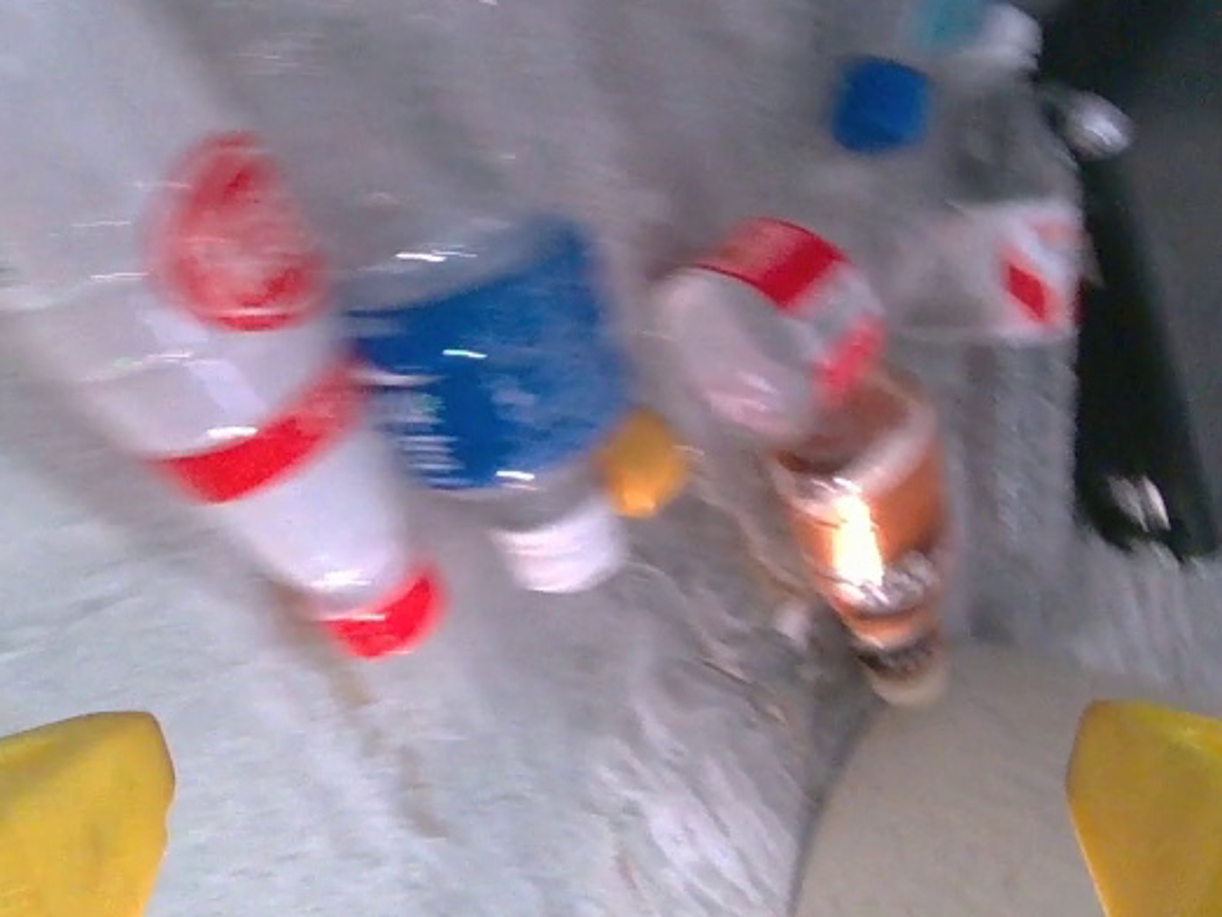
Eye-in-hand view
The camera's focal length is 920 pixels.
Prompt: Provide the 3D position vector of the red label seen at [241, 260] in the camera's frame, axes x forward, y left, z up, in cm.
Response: (17.0, 6.7, 2.9)

